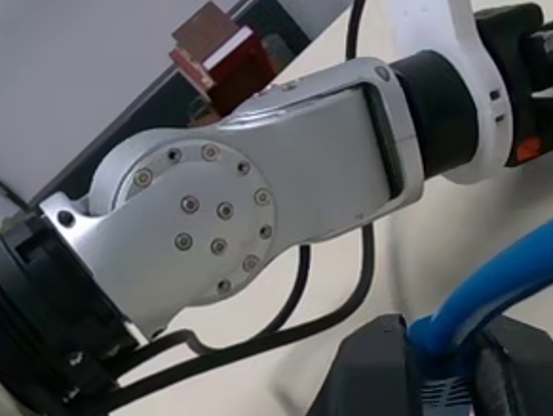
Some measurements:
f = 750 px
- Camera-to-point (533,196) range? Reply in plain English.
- 315 mm.
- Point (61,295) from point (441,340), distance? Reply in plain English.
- I get 175 mm.
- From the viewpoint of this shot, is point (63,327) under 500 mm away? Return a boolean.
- true
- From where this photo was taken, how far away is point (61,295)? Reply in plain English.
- It's roughly 237 mm from the lens.
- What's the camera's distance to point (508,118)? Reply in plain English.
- 277 mm or so.
